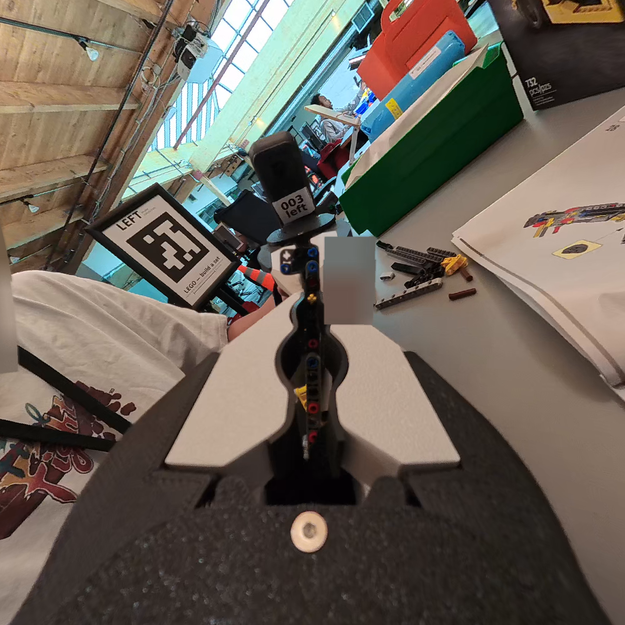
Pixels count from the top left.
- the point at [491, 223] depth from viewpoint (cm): 32
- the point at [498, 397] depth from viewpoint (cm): 19
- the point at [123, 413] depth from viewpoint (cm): 33
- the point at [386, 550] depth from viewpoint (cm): 5
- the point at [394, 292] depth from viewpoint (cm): 38
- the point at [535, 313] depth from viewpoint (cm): 21
